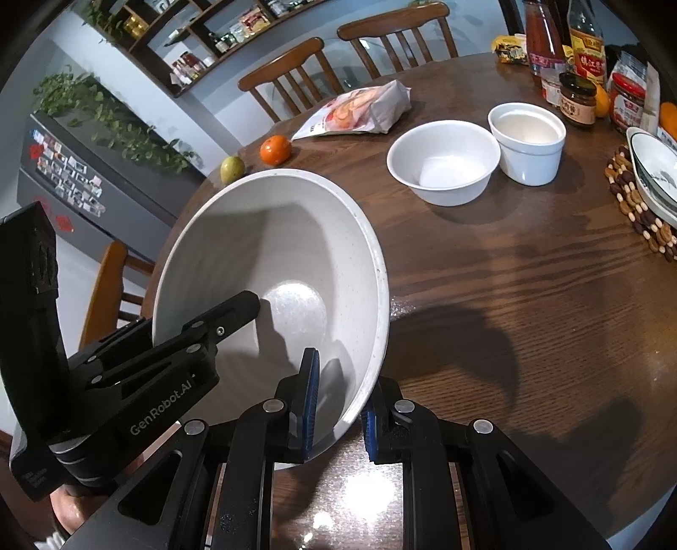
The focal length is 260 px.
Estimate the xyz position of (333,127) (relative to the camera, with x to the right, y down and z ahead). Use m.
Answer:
(-0.005, -0.266, 0.371)

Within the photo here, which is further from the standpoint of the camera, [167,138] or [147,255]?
[147,255]

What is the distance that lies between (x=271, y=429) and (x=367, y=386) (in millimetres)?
34

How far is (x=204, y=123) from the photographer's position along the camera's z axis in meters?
1.10

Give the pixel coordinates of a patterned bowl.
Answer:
[654, 178]

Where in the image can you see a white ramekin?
(527, 142)

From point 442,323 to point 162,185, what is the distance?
58.98 inches

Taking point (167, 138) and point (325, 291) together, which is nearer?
point (325, 291)

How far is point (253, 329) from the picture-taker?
0.17m

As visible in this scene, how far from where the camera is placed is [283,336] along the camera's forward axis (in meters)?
0.16

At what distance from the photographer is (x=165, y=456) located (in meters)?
0.05

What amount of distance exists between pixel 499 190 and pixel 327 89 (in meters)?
1.30

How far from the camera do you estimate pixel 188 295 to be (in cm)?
15.0

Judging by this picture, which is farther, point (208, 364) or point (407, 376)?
point (407, 376)

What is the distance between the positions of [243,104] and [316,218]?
59.82 inches

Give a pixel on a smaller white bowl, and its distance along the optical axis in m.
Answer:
(442, 161), 0.262 m

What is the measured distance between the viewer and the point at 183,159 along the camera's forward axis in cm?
117.4

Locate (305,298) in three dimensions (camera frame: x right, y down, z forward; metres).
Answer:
(-0.019, 0.005, 0.155)

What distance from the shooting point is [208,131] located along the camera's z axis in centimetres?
113.5

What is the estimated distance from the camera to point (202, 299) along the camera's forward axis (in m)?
0.16
